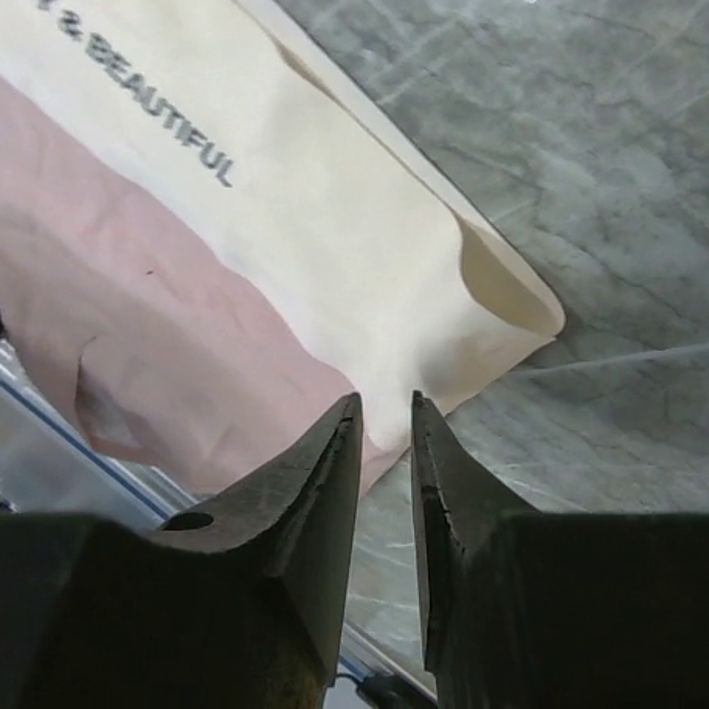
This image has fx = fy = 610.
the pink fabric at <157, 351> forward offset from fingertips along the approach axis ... 0.07 m
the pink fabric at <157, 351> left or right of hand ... Left
